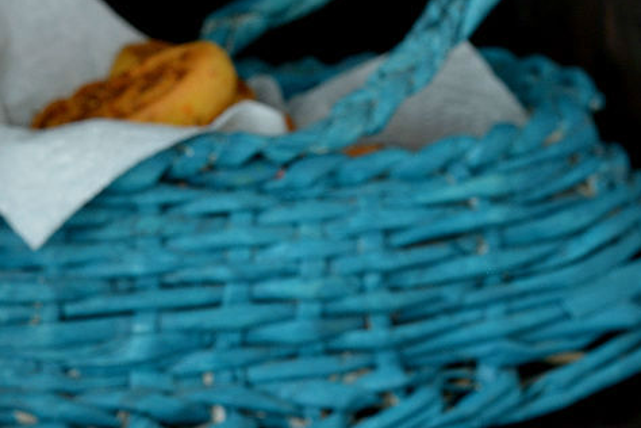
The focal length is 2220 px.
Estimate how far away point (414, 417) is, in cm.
76.3
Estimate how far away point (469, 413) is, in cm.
77.2
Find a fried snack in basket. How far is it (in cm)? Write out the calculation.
Position in the image: (153, 90)
Opposite edges: (34, 117), (234, 73)
Apparent size = √((234 − 34)² + (117 − 73)²) = 205 px
Real size ≈ 7.4 cm
Distance from the camera = focal length × real size ÷ apparent size = 2220 × 7.4 ÷ 205 = 80.1 cm
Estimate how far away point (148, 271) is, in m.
0.747
